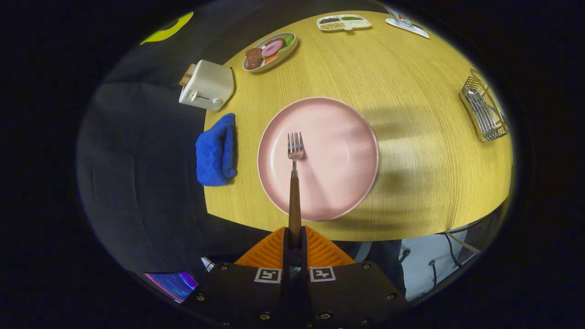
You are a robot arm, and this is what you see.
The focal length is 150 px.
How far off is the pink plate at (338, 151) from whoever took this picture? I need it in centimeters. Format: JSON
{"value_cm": 20.8}
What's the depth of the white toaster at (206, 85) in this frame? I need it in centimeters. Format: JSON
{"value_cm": 31.1}
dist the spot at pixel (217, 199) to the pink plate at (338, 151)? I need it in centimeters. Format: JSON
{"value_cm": 37.8}
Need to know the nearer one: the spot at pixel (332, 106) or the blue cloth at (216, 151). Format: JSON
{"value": "spot at pixel (332, 106)"}
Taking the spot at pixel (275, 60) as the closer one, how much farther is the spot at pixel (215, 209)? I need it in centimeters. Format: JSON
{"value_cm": 13.7}
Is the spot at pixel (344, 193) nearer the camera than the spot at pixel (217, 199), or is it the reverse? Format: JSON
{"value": "spot at pixel (344, 193)"}
